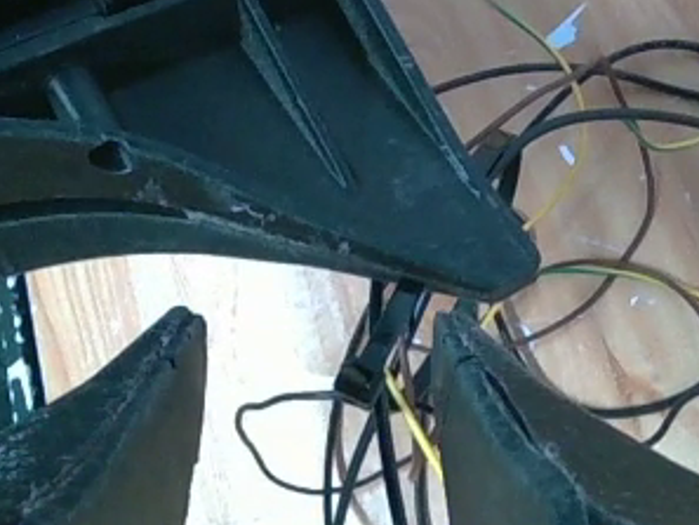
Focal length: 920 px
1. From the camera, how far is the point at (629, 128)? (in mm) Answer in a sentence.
The estimated depth of the point at (629, 128) from the camera is 279 millimetres.
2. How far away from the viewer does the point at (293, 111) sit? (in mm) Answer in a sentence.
From the lens, the point at (293, 111) is about 176 millimetres away.
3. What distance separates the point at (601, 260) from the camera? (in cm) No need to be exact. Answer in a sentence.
The point at (601, 260) lies at roughly 28 centimetres from the camera.
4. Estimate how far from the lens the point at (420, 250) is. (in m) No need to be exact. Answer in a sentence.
From where the picture was taken, the point at (420, 250) is about 0.17 metres away.
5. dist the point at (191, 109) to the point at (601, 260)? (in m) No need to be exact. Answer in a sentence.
The distance of the point at (191, 109) from the point at (601, 260) is about 0.15 metres.
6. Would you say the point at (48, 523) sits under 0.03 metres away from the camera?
No
